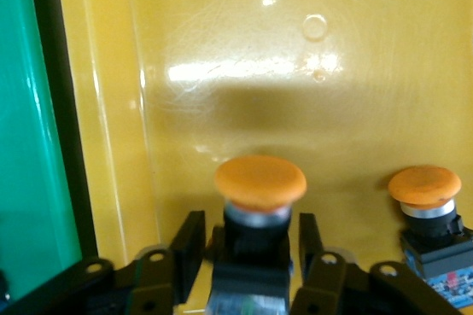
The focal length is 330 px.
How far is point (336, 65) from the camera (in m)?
0.201
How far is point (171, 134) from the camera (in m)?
0.200
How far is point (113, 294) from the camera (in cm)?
10.4
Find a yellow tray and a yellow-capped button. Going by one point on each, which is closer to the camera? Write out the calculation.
Yellow tray: pixel (359, 43), depth ~ 20.1 cm
Yellow-capped button: pixel (259, 183), depth ~ 14.2 cm
Comparison: 14.2 < 20.1
Closer: yellow-capped button
